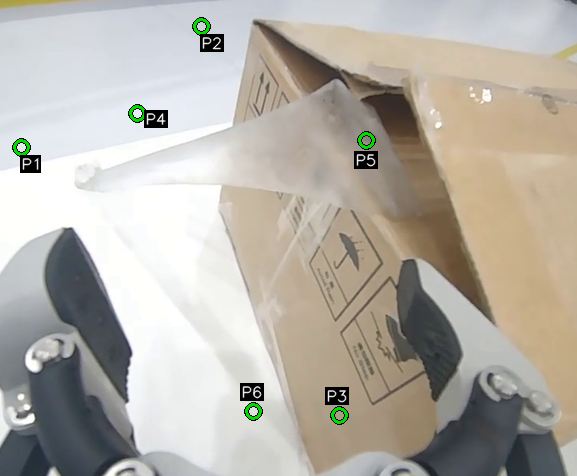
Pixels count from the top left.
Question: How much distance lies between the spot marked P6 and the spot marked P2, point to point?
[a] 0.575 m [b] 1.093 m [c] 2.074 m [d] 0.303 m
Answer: [c] 2.074 m

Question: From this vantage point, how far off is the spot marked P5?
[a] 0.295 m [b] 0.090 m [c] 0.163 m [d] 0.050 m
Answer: [c] 0.163 m

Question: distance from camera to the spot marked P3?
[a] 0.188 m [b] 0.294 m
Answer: [a] 0.188 m

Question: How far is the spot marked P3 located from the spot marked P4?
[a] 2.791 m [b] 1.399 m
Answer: [b] 1.399 m

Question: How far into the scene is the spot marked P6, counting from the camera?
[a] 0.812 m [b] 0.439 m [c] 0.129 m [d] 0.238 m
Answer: [d] 0.238 m

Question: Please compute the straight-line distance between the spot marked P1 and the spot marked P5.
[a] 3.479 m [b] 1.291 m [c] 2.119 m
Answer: [b] 1.291 m

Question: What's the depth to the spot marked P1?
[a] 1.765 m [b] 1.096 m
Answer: [b] 1.096 m

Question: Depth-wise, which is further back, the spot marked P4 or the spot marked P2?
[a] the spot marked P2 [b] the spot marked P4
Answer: [a] the spot marked P2

